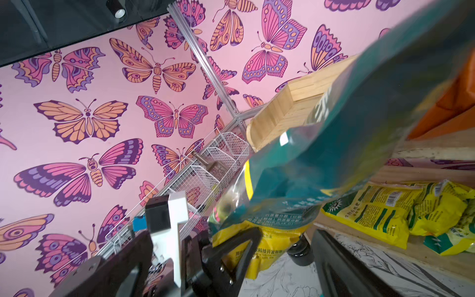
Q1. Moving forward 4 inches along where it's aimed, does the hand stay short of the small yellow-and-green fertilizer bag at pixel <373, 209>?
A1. Yes

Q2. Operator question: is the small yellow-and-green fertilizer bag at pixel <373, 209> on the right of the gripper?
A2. Yes

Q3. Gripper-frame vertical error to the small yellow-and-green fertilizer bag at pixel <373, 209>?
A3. Down by 6.3 inches

